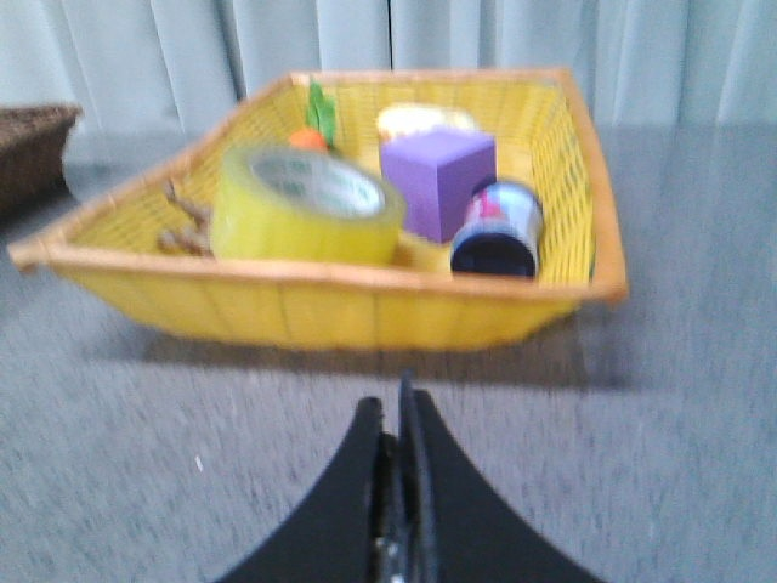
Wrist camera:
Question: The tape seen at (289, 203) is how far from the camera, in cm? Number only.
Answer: 31.3

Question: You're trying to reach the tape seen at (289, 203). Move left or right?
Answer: left

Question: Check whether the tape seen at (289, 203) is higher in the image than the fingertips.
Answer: yes

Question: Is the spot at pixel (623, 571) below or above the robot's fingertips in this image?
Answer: below

